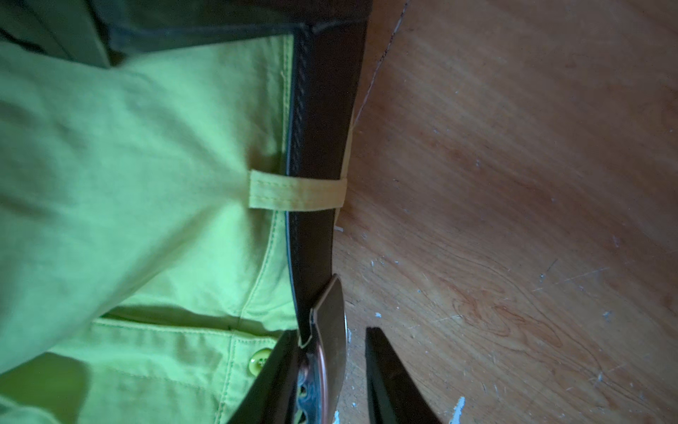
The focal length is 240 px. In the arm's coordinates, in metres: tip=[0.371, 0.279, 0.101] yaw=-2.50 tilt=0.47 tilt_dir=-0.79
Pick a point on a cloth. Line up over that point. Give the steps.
Cloth: pixel (147, 292)
Where the gripper would land: (333, 343)
Gap right in the image ≈ -0.090 m
Gap up in the image ≈ 0.012 m
Image right, in the arm's axes = (cos(yaw), sin(yaw)) = (cos(-2.50), sin(-2.50)) = (-0.801, -0.598)
Image up, in the arm's axes = (-sin(yaw), cos(yaw)) = (0.598, -0.801)
Move = gap right * image right + gap up * image up = -0.090 * (-0.801, -0.598) + 0.012 * (0.598, -0.801) = (0.079, 0.044) m
Goal = tip + move = (0.371, 0.279) + (0.079, 0.044) = (0.450, 0.323) m
Distance to move = sqrt(0.079^2 + 0.044^2) = 0.090 m
Lined up to begin with (within 0.02 m)? 0.090 >= 0.02, so no
